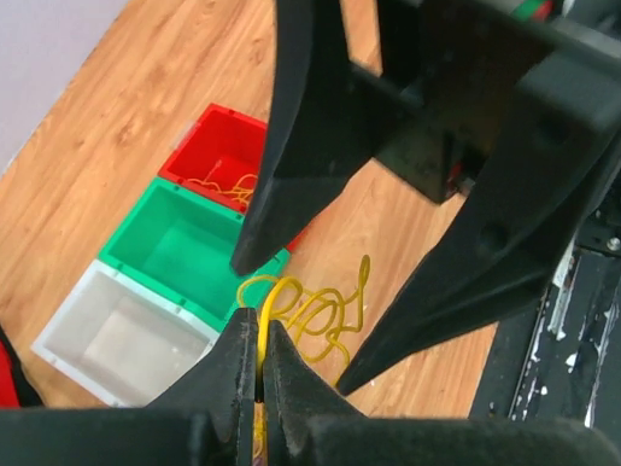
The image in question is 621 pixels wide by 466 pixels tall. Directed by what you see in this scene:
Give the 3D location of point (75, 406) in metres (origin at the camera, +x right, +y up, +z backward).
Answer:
(-0.274, -0.201, -0.571)

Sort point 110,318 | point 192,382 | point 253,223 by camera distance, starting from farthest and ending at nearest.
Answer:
point 110,318, point 253,223, point 192,382

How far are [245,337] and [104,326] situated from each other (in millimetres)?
554

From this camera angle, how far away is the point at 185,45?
32.16 inches

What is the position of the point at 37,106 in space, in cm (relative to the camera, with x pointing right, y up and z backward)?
(-41.6, 19.2, -76.5)

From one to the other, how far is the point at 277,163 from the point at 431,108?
0.178ft

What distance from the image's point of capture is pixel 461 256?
0.15m

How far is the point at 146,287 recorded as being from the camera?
544 millimetres

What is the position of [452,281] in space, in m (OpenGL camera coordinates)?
(0.040, -0.014, -0.151)

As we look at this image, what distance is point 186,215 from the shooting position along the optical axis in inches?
25.46

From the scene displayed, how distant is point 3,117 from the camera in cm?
71.2

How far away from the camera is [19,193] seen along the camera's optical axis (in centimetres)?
71.9

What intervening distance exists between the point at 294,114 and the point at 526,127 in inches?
3.17

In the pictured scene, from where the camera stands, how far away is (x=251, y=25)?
818mm

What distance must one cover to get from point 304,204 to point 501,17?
0.11m

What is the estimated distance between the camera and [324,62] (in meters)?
0.17

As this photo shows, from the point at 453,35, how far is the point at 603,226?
21.32 inches

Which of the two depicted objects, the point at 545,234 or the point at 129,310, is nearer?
the point at 545,234

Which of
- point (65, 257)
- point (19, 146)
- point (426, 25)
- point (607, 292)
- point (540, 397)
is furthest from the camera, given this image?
point (19, 146)

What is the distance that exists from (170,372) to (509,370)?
368mm

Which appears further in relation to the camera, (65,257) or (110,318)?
(65,257)

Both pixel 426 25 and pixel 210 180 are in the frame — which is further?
pixel 210 180

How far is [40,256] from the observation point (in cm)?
66.8
